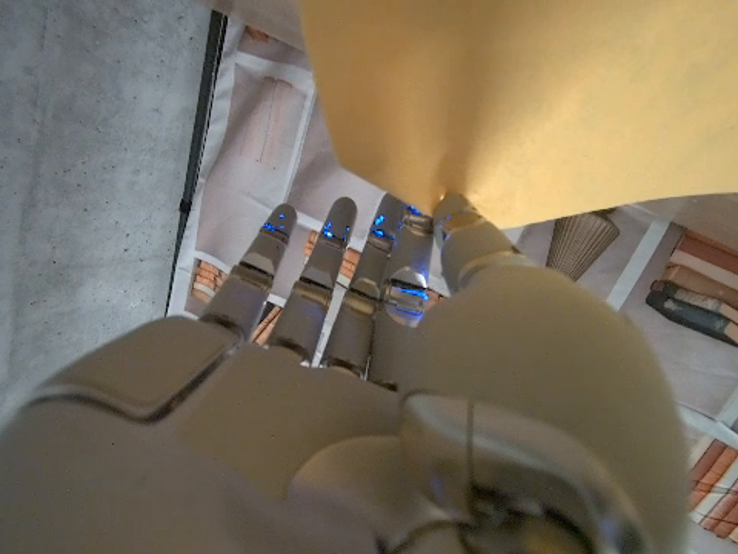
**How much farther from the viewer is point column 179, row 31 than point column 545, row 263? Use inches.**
6.4 inches

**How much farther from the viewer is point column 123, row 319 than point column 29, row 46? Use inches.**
14.4 inches

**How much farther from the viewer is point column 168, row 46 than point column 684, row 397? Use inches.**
7.5 inches

